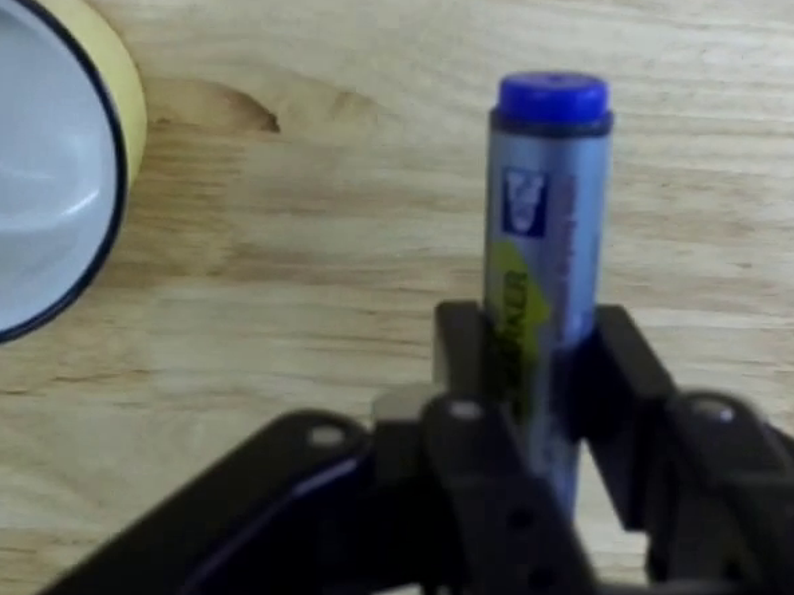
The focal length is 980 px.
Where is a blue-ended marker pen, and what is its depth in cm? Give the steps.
Location: (545, 275)
Edges: (483, 285), (594, 292)
Size in pixels = sqrt((594 - 483)^2 + (292 - 285)^2) = 111 px
Real size: about 1.8 cm
Distance = focal length * real size / size in pixels = 980 * 1.8 / 111 = 15.9 cm
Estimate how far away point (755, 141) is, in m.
0.339
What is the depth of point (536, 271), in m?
0.155
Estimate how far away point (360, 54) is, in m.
0.320
